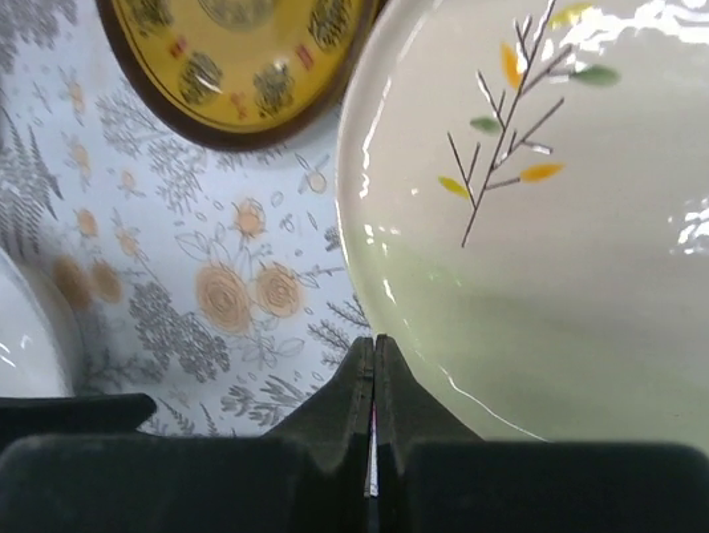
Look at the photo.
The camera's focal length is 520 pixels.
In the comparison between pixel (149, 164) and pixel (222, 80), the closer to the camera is pixel (222, 80).
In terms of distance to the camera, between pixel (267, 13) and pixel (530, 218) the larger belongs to pixel (267, 13).
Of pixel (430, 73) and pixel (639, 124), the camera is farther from pixel (430, 73).
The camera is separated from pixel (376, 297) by 0.225 m.
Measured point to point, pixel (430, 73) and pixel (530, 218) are 0.065 m apart.
